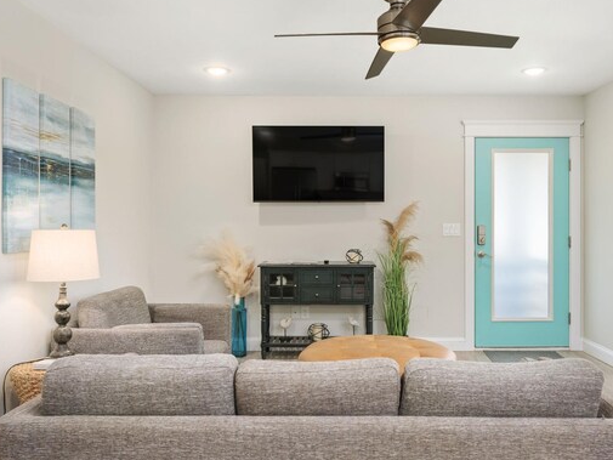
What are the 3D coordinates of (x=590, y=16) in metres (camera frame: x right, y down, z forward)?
(1.71, -1.29, 2.82)

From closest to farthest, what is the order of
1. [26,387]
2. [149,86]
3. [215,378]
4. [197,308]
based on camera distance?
[215,378]
[26,387]
[197,308]
[149,86]

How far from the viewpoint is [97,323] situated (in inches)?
118

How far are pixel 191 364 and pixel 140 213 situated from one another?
3242mm

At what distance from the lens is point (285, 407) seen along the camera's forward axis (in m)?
1.53

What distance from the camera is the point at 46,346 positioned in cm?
303

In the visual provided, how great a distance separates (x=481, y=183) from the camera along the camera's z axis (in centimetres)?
471

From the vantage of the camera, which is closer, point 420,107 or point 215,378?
point 215,378

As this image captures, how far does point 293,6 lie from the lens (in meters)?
2.80

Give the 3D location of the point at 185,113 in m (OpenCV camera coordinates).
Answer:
(-1.19, -1.15, 4.85)

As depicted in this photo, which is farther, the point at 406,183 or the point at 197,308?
the point at 406,183

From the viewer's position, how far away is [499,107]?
185 inches

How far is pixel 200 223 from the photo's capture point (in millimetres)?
4869

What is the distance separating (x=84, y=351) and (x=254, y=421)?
1649mm

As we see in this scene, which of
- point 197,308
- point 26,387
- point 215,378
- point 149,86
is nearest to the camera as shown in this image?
point 215,378

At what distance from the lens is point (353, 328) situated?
477 centimetres

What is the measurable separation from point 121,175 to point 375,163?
7.42ft

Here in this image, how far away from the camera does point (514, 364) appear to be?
5.14ft

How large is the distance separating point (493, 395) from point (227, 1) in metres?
2.43

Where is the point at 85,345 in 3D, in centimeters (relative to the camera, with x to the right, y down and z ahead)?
(-121, 63, 276)

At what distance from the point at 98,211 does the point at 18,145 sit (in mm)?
1041

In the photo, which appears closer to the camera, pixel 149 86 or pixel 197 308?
pixel 197 308

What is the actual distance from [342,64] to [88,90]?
1.90 m
